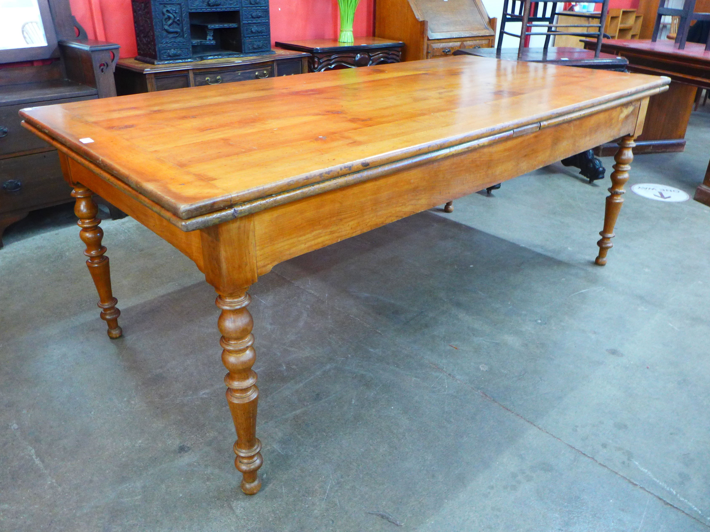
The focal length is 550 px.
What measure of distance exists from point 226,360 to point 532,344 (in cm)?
125

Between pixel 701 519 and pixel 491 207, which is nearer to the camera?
pixel 701 519

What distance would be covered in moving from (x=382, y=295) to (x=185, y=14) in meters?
2.02

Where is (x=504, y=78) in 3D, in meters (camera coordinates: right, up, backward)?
(0.63, 0.79, -2.34)

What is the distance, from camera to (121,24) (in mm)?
3346

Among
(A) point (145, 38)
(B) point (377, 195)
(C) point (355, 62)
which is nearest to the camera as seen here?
(B) point (377, 195)

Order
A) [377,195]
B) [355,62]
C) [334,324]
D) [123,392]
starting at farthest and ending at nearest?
[355,62], [334,324], [123,392], [377,195]

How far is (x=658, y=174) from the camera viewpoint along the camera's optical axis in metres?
4.03

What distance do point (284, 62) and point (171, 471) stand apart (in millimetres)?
2845

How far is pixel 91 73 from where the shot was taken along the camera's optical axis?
9.24 ft

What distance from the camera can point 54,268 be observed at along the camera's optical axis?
2561 mm

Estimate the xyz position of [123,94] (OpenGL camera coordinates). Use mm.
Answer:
(-1408, 1046, -3350)

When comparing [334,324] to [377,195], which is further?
[334,324]

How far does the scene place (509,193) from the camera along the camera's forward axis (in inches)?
143

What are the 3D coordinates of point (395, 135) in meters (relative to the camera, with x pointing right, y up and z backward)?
(0.11, 0.35, -1.47)

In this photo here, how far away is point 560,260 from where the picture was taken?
2.73 meters

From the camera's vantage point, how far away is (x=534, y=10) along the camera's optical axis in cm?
515

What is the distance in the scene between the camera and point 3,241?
2811 millimetres

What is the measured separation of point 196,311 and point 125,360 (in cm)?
37

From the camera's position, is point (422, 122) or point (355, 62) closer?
point (422, 122)

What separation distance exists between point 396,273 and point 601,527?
1.40 metres

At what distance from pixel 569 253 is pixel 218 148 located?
2048mm

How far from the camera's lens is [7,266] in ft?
8.46
